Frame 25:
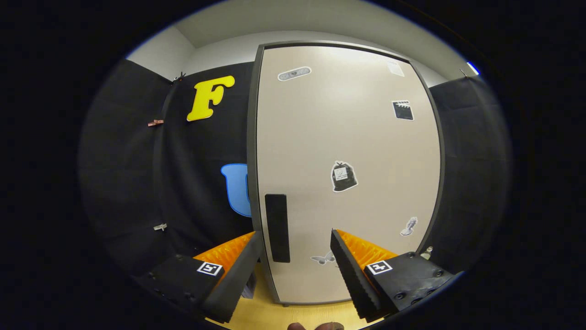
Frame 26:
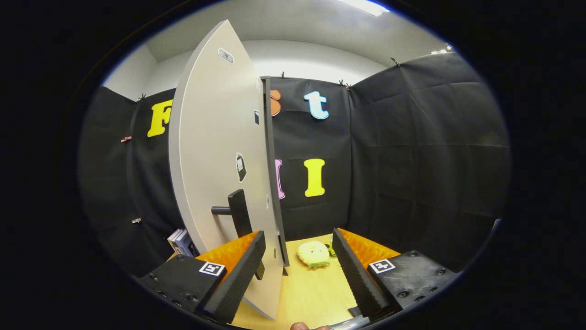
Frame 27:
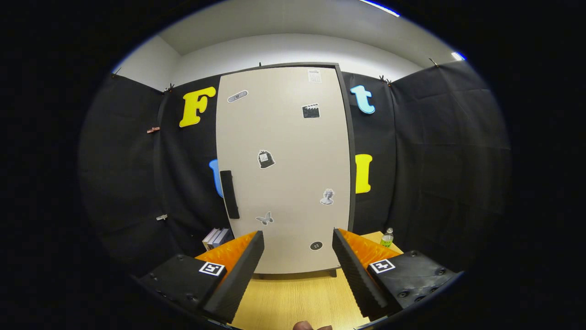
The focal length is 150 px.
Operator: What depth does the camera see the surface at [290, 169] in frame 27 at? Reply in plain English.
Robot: The surface at [290, 169] in frame 27 has a depth from the camera of 33.0 cm.
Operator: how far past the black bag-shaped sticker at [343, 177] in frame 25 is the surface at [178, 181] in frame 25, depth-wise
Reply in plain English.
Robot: The offset in depth of the surface at [178, 181] in frame 25 relative to the black bag-shaped sticker at [343, 177] in frame 25 is 39.1 cm.
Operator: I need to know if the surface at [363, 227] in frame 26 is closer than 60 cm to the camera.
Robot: No.
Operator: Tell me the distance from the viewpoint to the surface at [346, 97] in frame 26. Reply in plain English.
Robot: The z-distance from the camera to the surface at [346, 97] in frame 26 is 98.9 cm.
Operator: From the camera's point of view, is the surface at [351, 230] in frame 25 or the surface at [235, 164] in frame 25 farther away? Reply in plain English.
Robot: Of the surface at [235, 164] in frame 25 and the surface at [351, 230] in frame 25, the one farther from the camera is the surface at [235, 164] in frame 25.
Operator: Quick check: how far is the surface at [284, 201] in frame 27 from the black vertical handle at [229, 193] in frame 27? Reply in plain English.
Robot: The black vertical handle at [229, 193] in frame 27 lies at a distance from the surface at [284, 201] in frame 27 of about 13.3 cm.
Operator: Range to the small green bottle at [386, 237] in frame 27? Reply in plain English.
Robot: The image puts the small green bottle at [386, 237] in frame 27 at a depth of 50.4 cm.
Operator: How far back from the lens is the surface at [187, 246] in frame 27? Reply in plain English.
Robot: The surface at [187, 246] in frame 27 lies at roughly 70.3 cm from the camera.
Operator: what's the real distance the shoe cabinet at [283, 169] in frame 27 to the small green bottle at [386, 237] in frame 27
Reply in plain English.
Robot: The actual distance between the shoe cabinet at [283, 169] in frame 27 and the small green bottle at [386, 237] in frame 27 is close to 56.6 cm.
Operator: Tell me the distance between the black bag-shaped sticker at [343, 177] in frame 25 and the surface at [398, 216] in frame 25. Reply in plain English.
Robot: Taking depth into account, the black bag-shaped sticker at [343, 177] in frame 25 and the surface at [398, 216] in frame 25 are 13.3 cm apart.
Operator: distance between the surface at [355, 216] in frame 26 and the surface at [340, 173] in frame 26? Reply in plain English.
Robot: A straight line from the surface at [355, 216] in frame 26 to the surface at [340, 173] in frame 26 would be 40.0 cm long.
